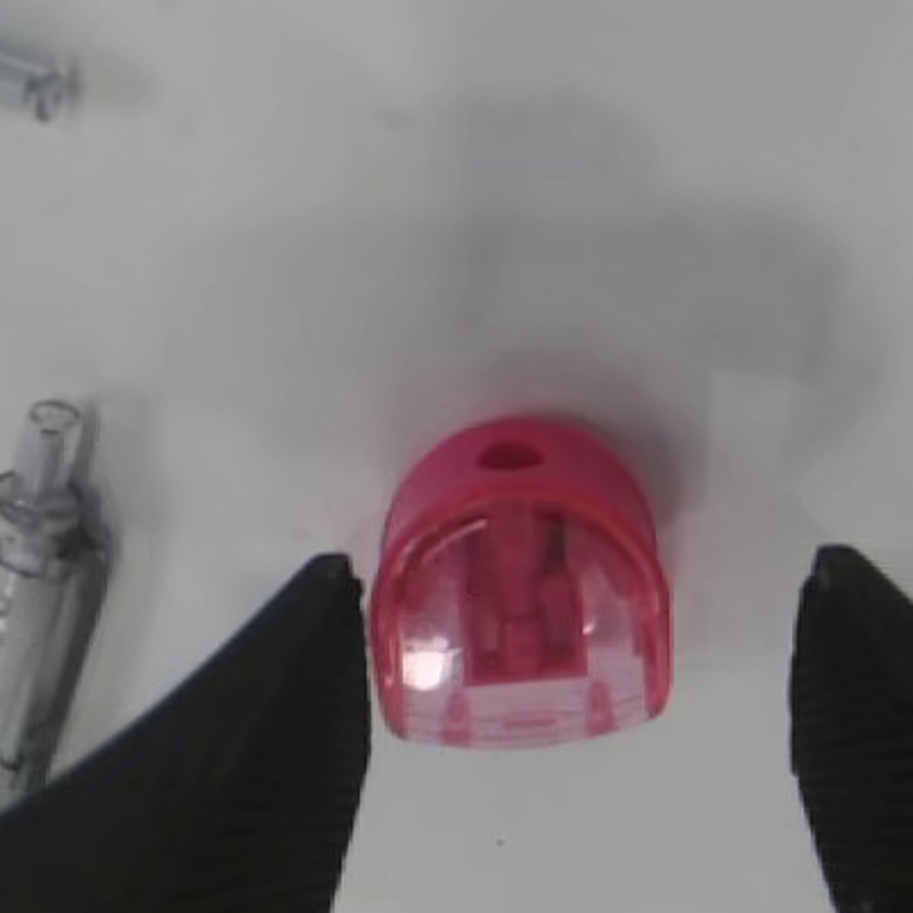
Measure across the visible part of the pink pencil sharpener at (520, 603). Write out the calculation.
Physical span ≈ 4.1 cm
Edges: (520, 415), (520, 745)
Span in the image = 745 - 415 = 330 px
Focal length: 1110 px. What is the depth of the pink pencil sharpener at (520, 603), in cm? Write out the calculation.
Distance = focal length × physical span / span in the image = 1110 × 4.1 / 330 = 13.8 cm
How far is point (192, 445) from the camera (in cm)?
14.1
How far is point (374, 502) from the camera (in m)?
0.146
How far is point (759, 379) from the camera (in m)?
0.141
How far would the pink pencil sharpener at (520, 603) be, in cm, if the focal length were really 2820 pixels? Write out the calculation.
Distance = focal length × physical span / span in the image = 2820 × 4.1 / 330 = 35.0 cm
